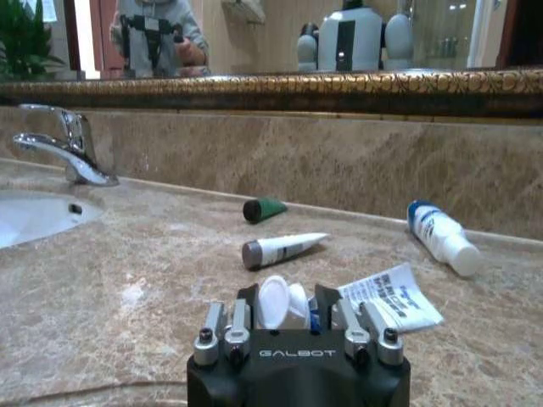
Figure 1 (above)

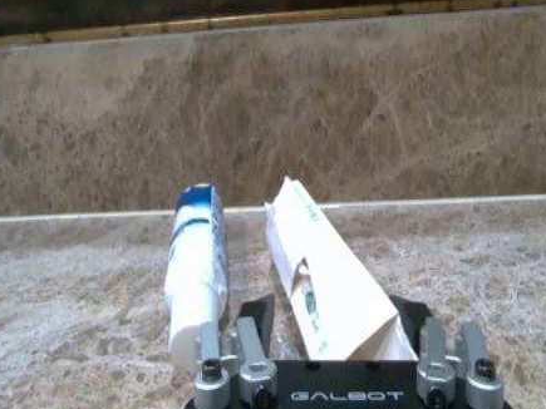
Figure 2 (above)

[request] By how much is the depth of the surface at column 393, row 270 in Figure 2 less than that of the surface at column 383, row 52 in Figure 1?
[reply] 91.9 centimeters
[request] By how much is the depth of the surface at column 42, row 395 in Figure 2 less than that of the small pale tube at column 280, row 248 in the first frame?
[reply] 6.5 centimeters
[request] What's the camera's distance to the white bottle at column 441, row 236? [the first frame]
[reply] 31.6 centimeters
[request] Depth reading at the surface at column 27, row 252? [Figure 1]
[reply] 31.9 centimeters
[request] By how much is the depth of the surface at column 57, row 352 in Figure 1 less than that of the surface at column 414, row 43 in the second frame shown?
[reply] 13.5 centimeters
